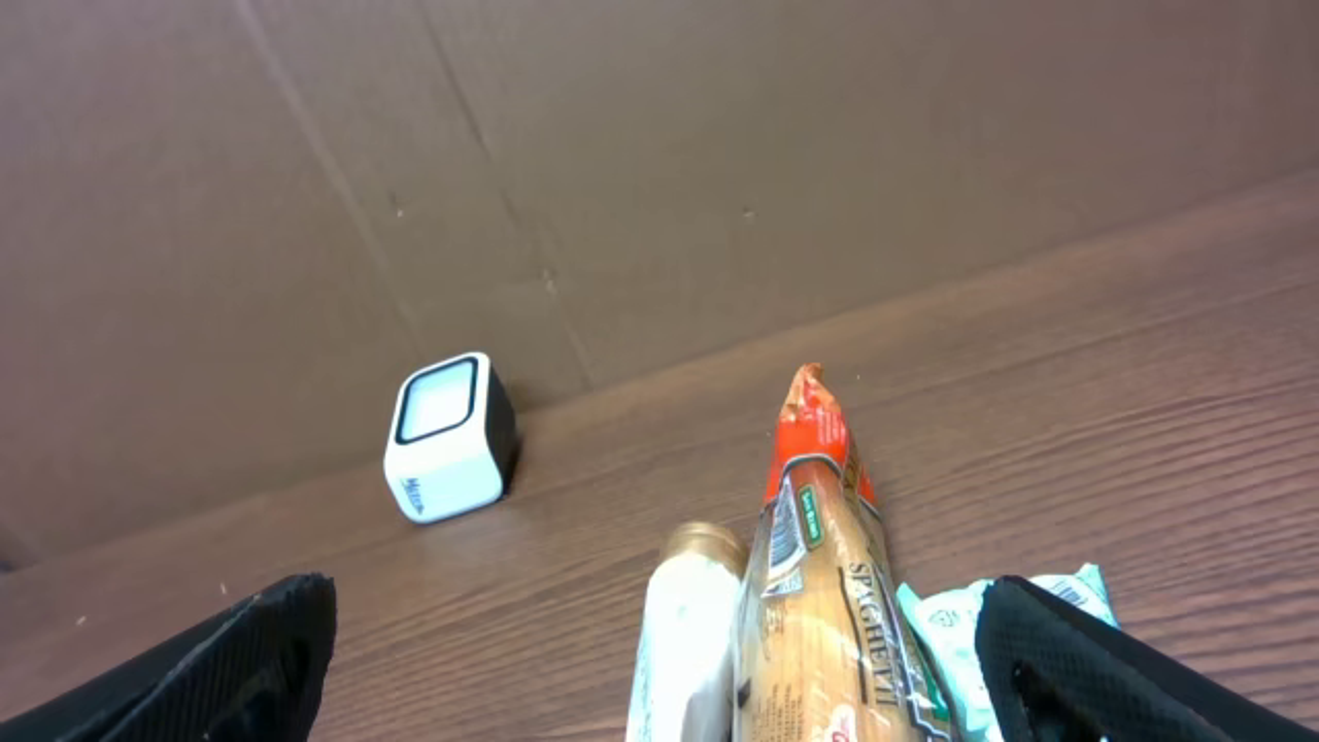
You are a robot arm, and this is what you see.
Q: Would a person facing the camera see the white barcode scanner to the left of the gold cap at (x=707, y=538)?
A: No.
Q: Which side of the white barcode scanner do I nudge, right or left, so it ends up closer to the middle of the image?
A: Left.
